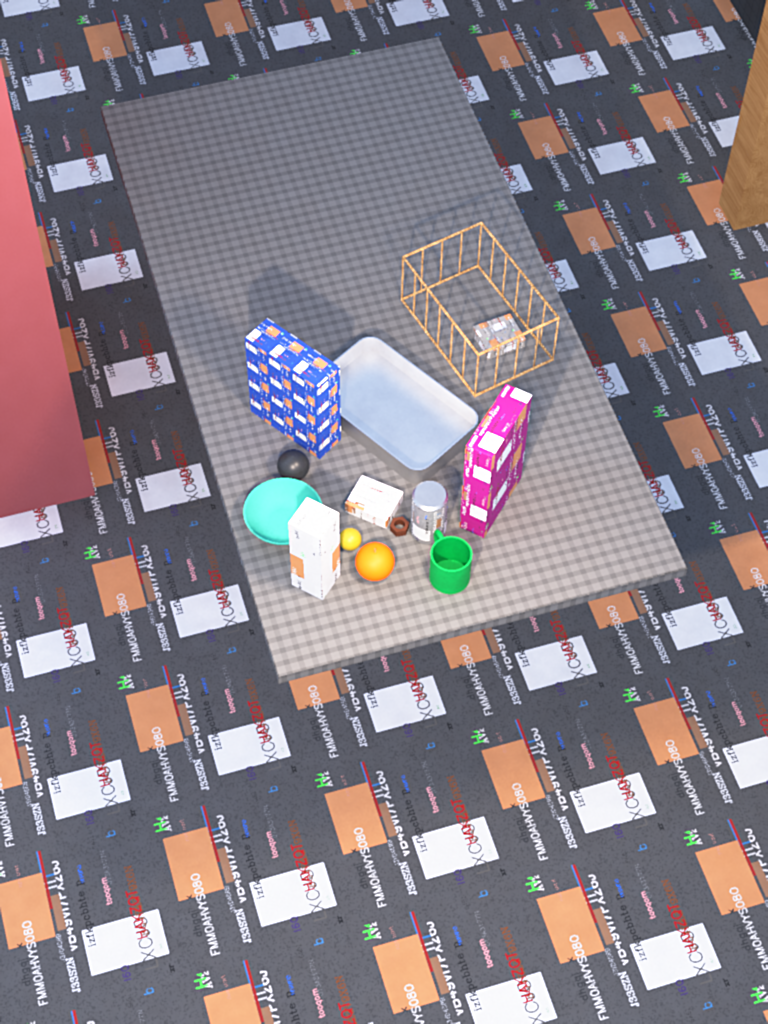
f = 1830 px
Distance, the box near column 494, row 460 to the ball near column 293, row 464, in metres? Digits only. Answer: 0.43
Find the distance between the ball near column 293, row 464 and the camera. I need it in metres. Digits only. Answer: 3.47
If you measured from the camera, would the surface at column 103, row 697 or the surface at column 429, row 416 be closer? Answer: surface at column 429, row 416
camera to the can near column 428, row 511 distance pls
I need it in metres. Digits only. Answer: 3.34
For the log: distance between the surface at column 429, row 416 and the surface at column 263, row 1004, in metres? Digits only. Answer: 1.29
